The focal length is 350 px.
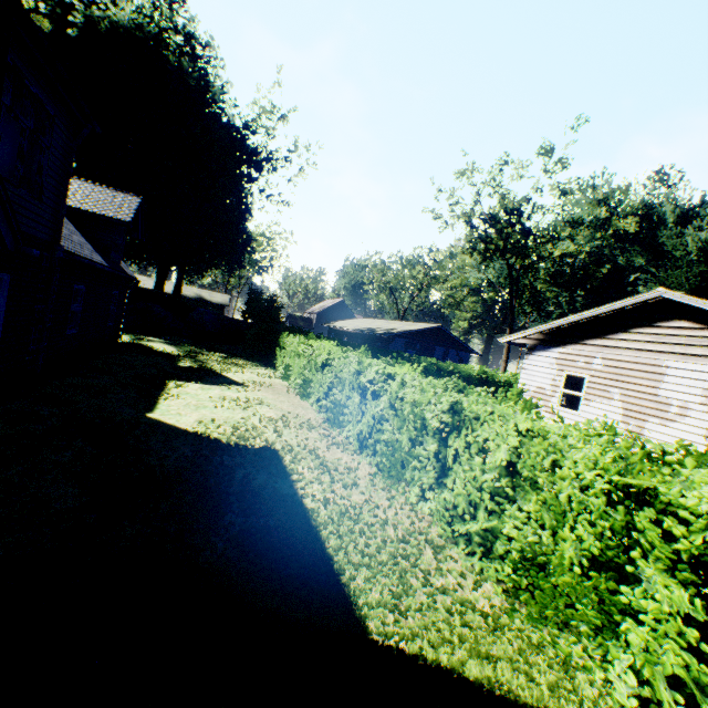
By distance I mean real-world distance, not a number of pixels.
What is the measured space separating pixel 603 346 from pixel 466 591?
12484 mm

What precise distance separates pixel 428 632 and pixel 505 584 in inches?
68.5

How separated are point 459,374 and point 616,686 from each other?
90.0ft

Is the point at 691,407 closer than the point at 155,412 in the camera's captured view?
No

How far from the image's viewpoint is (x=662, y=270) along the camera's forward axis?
51.5 meters

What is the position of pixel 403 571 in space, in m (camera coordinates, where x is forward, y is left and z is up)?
(4.58, -0.64, -2.81)

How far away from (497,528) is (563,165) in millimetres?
34223

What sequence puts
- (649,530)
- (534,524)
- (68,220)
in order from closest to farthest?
(649,530), (534,524), (68,220)

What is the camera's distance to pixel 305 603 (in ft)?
12.5

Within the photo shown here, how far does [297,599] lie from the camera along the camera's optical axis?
12.6 ft

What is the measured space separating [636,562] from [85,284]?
15417 mm

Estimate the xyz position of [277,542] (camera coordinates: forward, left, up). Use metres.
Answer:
(4.65, 1.01, -2.48)

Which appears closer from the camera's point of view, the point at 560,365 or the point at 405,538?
the point at 405,538

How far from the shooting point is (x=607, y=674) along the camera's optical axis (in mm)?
3477

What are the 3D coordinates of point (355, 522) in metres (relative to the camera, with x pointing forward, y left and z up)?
(5.52, -0.03, -2.63)

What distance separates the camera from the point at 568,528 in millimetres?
4070

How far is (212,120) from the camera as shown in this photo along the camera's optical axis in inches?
1304

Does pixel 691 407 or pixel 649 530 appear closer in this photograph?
pixel 649 530

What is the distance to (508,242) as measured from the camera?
3884 cm

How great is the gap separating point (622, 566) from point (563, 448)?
1260 mm

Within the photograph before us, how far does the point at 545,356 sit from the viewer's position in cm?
1556

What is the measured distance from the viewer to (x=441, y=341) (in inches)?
1500

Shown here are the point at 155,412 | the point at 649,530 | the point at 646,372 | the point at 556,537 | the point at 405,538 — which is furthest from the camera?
the point at 646,372
